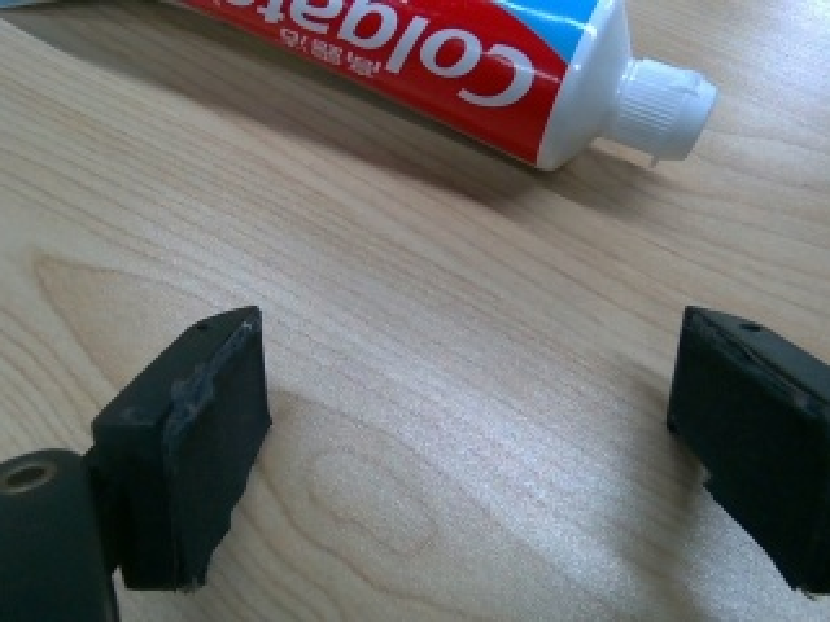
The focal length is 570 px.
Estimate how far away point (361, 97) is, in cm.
14.7
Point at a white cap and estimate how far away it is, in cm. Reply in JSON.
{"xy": [665, 97], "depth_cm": 11.1}
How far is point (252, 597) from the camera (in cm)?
9.2
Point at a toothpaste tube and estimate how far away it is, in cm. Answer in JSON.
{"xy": [522, 71], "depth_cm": 10.7}
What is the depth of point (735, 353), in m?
0.075
